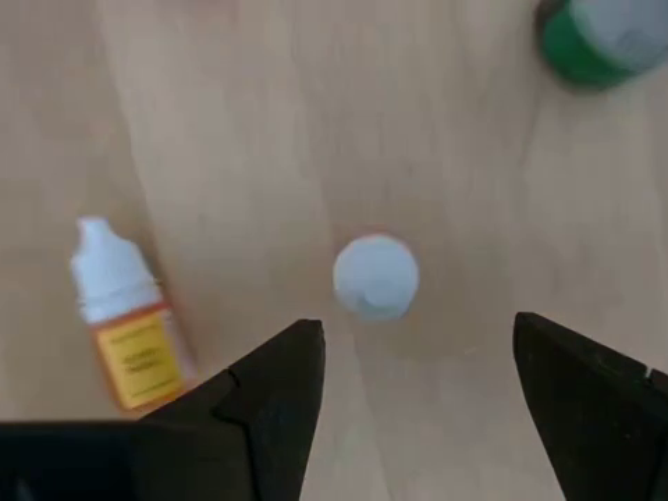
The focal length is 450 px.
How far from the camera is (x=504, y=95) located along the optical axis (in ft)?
0.388

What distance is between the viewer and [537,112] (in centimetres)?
11.8

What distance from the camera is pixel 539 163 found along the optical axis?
0.389 ft

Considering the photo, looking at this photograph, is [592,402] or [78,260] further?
[78,260]

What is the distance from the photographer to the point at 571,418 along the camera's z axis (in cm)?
7.7

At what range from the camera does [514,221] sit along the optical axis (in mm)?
120

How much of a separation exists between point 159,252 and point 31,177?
38mm

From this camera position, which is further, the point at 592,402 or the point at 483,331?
the point at 483,331

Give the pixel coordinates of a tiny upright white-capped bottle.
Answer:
[376, 276]

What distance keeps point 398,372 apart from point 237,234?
0.189ft

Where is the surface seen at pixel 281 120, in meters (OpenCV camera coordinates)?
(-0.014, -0.035, 0.121)

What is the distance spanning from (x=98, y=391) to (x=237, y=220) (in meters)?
0.060

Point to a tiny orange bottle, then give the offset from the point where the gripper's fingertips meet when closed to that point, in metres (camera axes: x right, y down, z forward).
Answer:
(127, 334), offset (-0.069, 0.001, 0.002)

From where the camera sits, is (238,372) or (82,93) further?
(82,93)

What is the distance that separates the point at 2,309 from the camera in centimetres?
12.7

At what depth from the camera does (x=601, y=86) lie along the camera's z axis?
0.361ft

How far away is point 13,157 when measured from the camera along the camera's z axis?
0.410 ft

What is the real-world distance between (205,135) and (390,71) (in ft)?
0.171

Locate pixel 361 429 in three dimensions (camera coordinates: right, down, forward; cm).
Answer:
(0.8, 5.0, 12.4)
